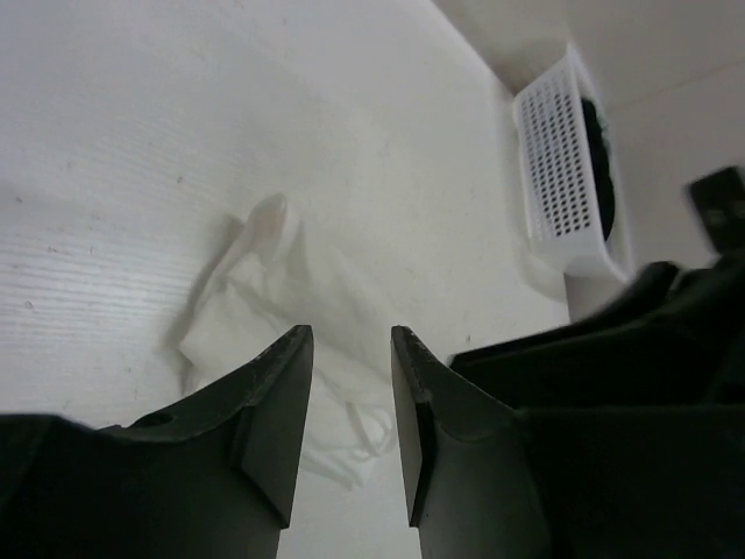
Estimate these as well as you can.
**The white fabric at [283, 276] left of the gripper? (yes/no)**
yes

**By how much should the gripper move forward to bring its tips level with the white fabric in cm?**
10.3 centimeters

